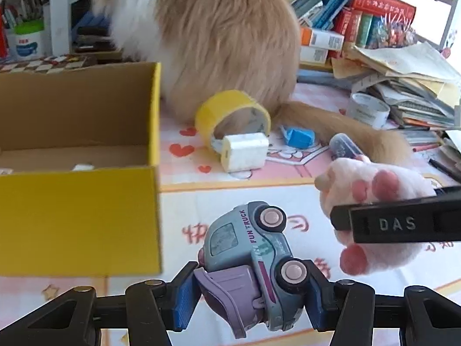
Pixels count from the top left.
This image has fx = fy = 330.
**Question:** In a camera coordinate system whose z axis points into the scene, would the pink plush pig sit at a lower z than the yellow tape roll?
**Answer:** yes

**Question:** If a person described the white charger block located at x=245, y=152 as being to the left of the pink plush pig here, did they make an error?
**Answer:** no

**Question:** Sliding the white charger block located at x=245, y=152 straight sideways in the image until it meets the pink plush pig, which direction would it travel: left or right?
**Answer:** right

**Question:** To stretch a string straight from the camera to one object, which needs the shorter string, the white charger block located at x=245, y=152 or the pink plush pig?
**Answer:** the pink plush pig

